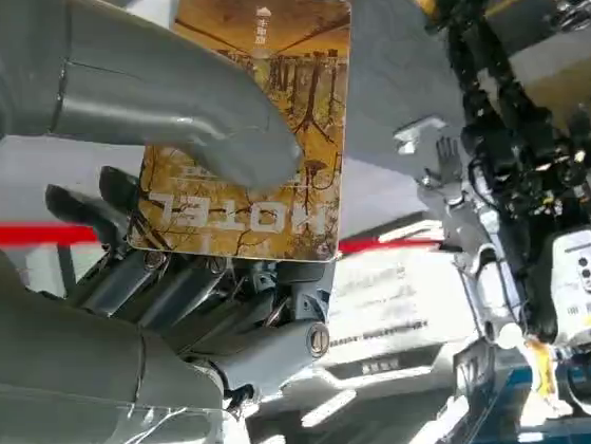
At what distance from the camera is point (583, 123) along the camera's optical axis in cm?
185.4

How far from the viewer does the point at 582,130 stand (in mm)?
1849

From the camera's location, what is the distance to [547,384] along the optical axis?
1.723 meters

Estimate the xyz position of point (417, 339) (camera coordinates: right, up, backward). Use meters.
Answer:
(1.871, -1.813, -6.982)

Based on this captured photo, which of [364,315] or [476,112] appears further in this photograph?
[364,315]

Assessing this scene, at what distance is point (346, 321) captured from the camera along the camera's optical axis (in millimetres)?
7565

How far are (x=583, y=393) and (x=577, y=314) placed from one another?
33.9 centimetres

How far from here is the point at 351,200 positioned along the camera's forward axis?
5.119 meters

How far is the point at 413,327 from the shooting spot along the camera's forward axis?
7034 millimetres

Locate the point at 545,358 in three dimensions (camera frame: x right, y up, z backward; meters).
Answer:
(0.945, -0.519, -1.717)

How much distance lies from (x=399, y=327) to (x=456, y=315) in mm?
884

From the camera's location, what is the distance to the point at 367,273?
7440 millimetres

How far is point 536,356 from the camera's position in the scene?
5.671 ft

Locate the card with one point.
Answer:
(320, 113)

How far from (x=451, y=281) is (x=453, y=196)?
5.440m

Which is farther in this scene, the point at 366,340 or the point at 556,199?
the point at 366,340

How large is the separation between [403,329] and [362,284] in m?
0.950
